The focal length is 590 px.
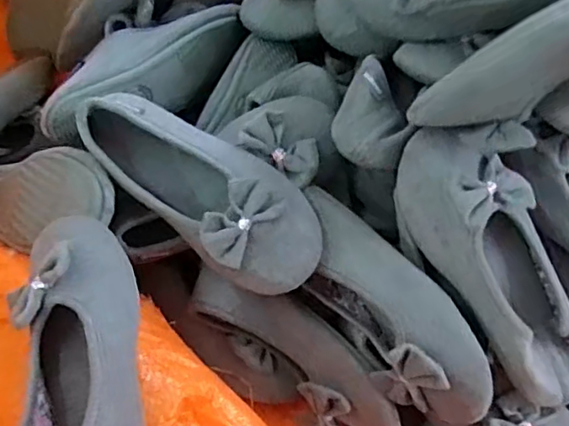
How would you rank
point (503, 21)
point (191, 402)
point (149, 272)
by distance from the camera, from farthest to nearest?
point (149, 272), point (503, 21), point (191, 402)

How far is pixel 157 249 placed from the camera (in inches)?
21.19

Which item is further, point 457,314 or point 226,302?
point 226,302

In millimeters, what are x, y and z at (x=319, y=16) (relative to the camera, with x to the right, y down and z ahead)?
(31, -182, 556)

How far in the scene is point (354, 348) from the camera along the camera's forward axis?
512 mm

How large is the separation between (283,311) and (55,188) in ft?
0.75

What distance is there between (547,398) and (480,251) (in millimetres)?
136

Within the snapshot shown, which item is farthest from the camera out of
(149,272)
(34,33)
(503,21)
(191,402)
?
(34,33)

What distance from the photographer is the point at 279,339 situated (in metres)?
0.53

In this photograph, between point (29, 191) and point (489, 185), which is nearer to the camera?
point (489, 185)

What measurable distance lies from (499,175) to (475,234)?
2.11 inches

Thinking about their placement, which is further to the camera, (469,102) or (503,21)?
(503,21)

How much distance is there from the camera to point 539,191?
0.51 meters

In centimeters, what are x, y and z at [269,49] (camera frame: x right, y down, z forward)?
(-1.6, -16.4, 60.1)

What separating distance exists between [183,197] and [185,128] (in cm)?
5.9

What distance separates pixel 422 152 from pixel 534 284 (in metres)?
0.14

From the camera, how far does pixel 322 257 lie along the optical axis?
19.24 inches

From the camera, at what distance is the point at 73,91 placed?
53.2cm

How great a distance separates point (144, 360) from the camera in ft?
1.50

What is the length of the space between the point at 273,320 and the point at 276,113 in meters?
0.18

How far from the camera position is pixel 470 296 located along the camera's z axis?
1.529 ft

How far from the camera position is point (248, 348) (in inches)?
21.88

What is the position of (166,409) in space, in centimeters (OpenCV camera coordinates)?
(-9.0, 15.0, 43.7)
